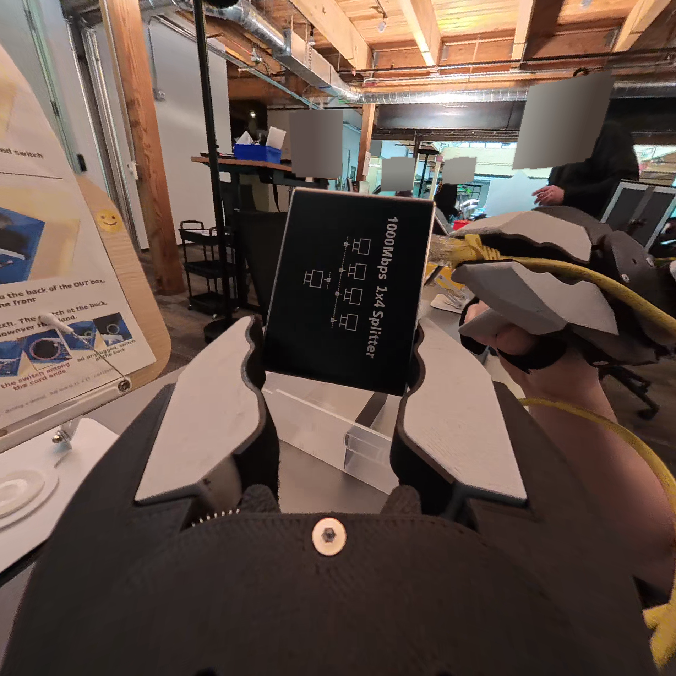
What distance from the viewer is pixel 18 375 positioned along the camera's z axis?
9.68 inches

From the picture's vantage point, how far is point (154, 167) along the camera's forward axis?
7.892ft

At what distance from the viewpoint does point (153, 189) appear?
2433 millimetres

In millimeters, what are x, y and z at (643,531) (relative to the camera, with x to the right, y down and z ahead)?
(285, 181, 267)

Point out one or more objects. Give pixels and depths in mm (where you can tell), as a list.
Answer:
- black switch [347,288]: 119 mm
- table [321,480]: 381 mm
- yellow ethernet cord [576,269]
- instruction sheet [60,277]: 276 mm

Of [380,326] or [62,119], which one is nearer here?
[380,326]

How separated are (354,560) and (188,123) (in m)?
5.982

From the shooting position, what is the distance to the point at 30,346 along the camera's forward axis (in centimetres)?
25.5

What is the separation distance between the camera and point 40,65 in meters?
2.635

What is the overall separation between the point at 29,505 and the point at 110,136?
188.33 inches

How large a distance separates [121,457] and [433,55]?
635.1 centimetres

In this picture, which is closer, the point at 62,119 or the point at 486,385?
the point at 486,385

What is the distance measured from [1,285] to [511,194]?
6291 millimetres

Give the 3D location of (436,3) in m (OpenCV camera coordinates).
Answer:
(1.327, -4.480, 3.848)

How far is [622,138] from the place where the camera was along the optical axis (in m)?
1.404

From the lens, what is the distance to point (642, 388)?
6.024ft

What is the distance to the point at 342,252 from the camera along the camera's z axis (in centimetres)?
11.9

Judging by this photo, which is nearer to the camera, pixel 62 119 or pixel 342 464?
pixel 342 464
